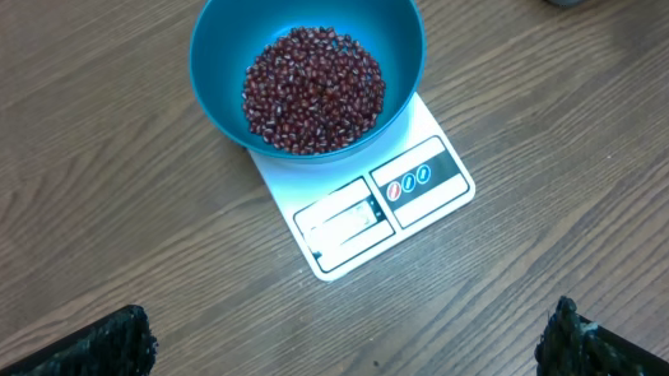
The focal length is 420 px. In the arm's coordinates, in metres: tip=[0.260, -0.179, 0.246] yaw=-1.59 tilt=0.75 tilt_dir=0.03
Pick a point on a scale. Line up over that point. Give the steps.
Scale: pixel (357, 202)
Where the gripper would land: (366, 315)
Gap right in the image ≈ -0.008 m
Gap up in the image ≈ 0.090 m
Image right, in the arm's axes = (cos(yaw), sin(yaw)) = (cos(-1.59), sin(-1.59)) = (-0.019, -1.000)
Image up, in the arm's axes = (-sin(yaw), cos(yaw)) = (1.000, -0.019)
Move = gap right · image right + gap up · image up = -0.008 · (-0.019, -1.000) + 0.090 · (1.000, -0.019) = (0.090, 0.006) m
Goal = tip + move = (0.260, -0.179) + (0.090, 0.006) = (0.350, -0.173) m
Distance to move = √(0.090² + 0.006²) = 0.090 m
Lined up before moving (within 0.02 m)? 0.090 ≥ 0.02, so no
